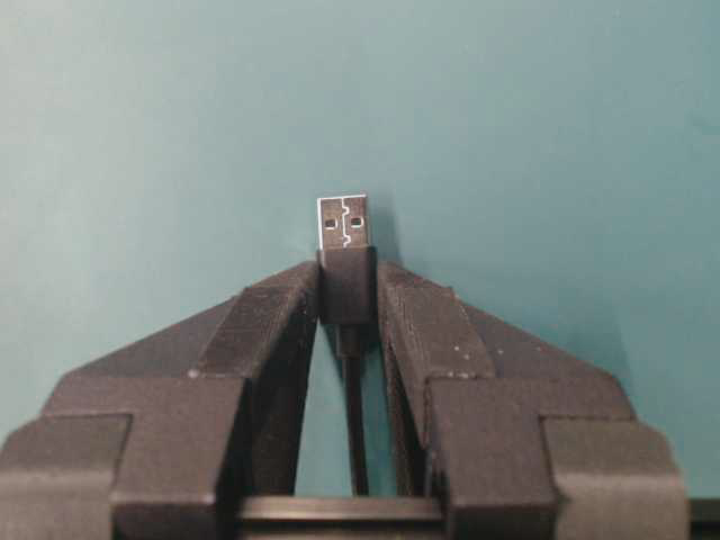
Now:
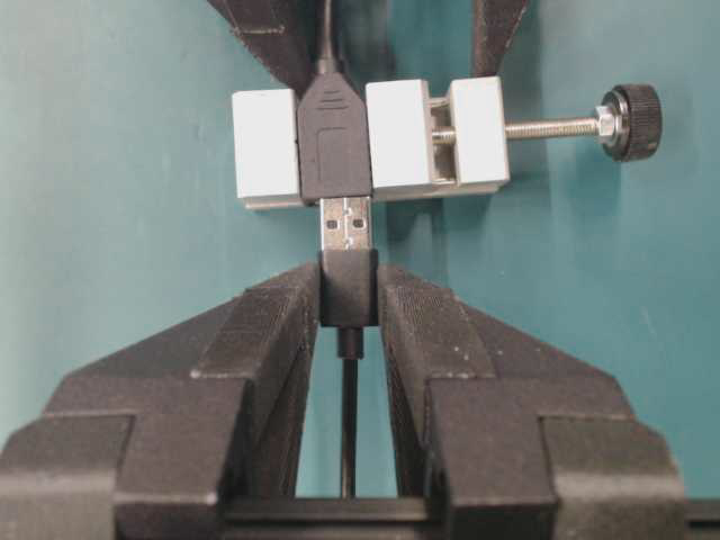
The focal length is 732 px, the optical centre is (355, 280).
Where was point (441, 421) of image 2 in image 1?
on the gripper
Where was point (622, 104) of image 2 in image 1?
out of view
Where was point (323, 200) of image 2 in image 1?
moved
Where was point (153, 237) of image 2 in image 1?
out of view
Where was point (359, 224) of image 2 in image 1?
moved
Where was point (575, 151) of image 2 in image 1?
out of view
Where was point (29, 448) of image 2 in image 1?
on the gripper
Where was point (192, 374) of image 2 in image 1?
on the gripper
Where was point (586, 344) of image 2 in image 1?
out of view
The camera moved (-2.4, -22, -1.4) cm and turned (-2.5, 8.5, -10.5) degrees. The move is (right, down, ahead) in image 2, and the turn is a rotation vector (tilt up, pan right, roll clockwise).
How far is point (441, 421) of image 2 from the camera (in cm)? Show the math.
Match in image 1: it moves with the camera, so can't triangulate
Depth: about 7.7 cm
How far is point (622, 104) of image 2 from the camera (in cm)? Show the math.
Match in image 1: out of view, so can't triangulate
Depth: about 15.1 cm
